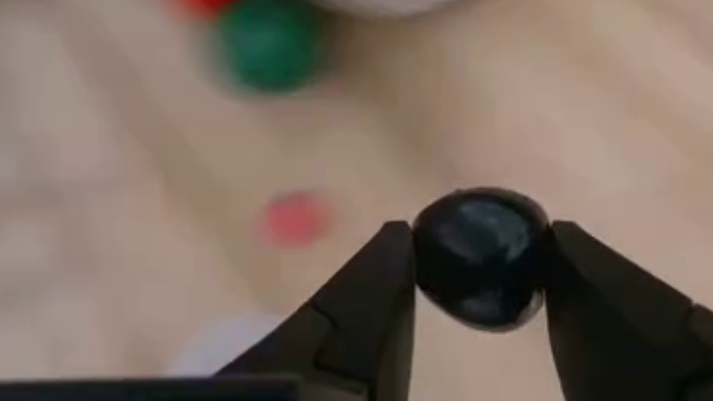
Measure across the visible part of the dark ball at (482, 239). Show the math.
Physical size ≈ 2.3 cm
Edges: (482, 188), (482, 329)
Size in pixels = 329 - 188 = 141 px
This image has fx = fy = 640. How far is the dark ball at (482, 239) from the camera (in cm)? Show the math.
Distance = focal length * physical size / size in pixels = 640 * 2.3 / 141 = 10.4 cm
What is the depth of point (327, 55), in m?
0.381
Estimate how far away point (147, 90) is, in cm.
45.5
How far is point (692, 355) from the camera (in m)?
0.064
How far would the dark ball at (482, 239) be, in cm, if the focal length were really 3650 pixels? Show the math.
Distance = focal length * physical size / size in pixels = 3650 * 2.3 / 141 = 59.5 cm
